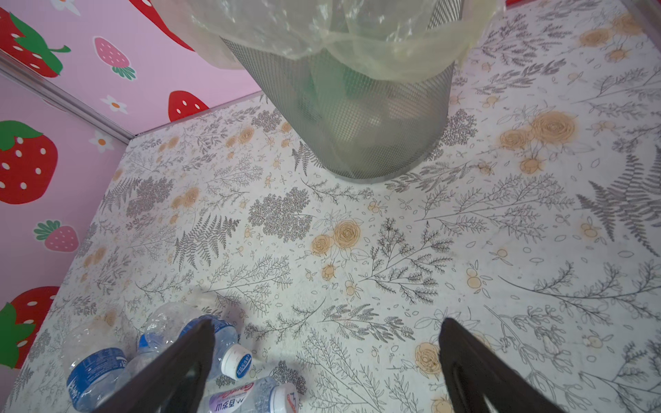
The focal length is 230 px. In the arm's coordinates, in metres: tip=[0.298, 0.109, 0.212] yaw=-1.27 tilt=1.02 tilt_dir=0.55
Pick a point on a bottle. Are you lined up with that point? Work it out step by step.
Bottle: pixel (260, 396)
Where the gripper would land if lowered straight down: (394, 339)
Error right in the picture ≈ -0.143 m
Error up in the picture ≈ -0.051 m
Picture right, in the arm's axes = (cos(yaw), sin(yaw)) = (cos(-1.27), sin(-1.27)) = (0.296, -0.955)
Picture up, in the arm's axes = (-sin(yaw), cos(yaw)) = (0.955, 0.296)
Move = error right × picture right + error up × picture up = -0.143 × (0.296, -0.955) + (-0.051) × (0.955, 0.296) = (-0.091, 0.121) m
Goal = tip + move = (0.298, 0.109) + (-0.091, 0.121) = (0.207, 0.230) m
Length of the move = √((-0.091)² + 0.121²) = 0.151 m
Lined up (within 0.02 m)? 0.151 ≥ 0.02, so no
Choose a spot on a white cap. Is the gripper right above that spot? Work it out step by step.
White cap: pixel (237, 359)
Where the gripper would land if lowered straight down: (394, 339)
Error right in the picture ≈ -0.179 m
Error up in the picture ≈ -0.020 m
Picture right, in the arm's axes = (cos(yaw), sin(yaw)) = (cos(-1.27), sin(-1.27)) = (0.296, -0.955)
Picture up, in the arm's axes = (-sin(yaw), cos(yaw)) = (0.955, 0.296)
Move = error right × picture right + error up × picture up = -0.179 × (0.296, -0.955) + (-0.020) × (0.955, 0.296) = (-0.072, 0.165) m
Goal = tip + move = (0.298, 0.109) + (-0.072, 0.165) = (0.226, 0.274) m
Length of the move = √((-0.072)² + 0.165²) = 0.180 m
Lined up (within 0.02 m)? 0.180 ≥ 0.02, so no
